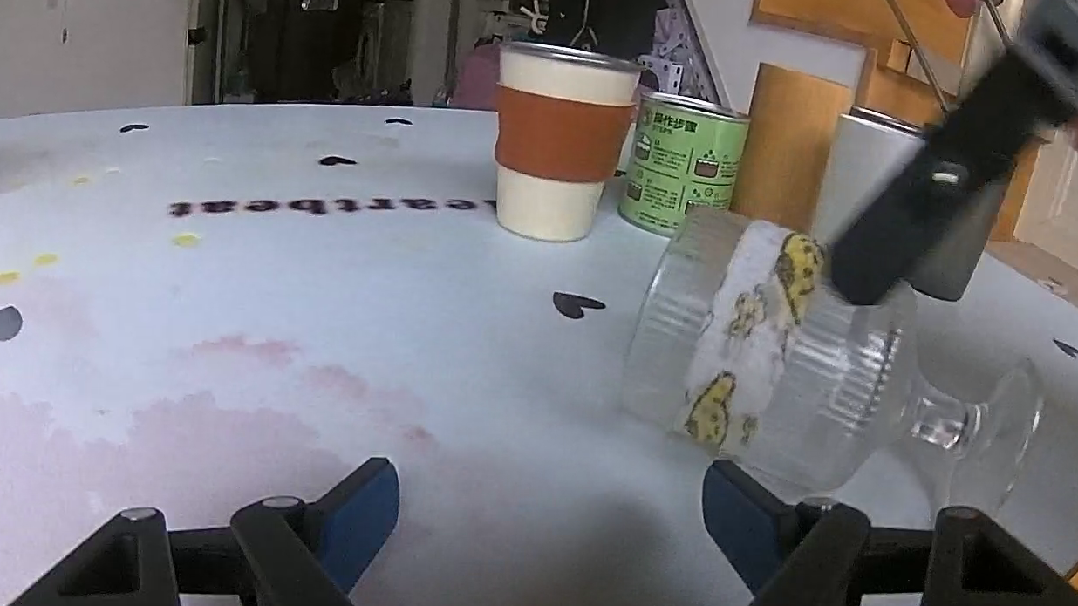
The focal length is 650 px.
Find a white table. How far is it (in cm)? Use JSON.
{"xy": [378, 347], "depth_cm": 21.6}
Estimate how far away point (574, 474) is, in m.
0.174
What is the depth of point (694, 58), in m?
0.937
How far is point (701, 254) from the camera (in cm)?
16.5
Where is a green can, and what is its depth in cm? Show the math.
Location: (684, 173)
Edges: (667, 236), (699, 100)
Apparent span = √((699 − 667)² + (236 − 100)²) = 140 px
True span ≈ 8.2 cm
Depth = focal length × true span ÷ apparent span = 650 × 8.2 ÷ 140 = 38.1 cm
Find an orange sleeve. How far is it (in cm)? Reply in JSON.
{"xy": [562, 138], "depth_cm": 30.2}
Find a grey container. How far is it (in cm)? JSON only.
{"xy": [867, 164], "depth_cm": 30.5}
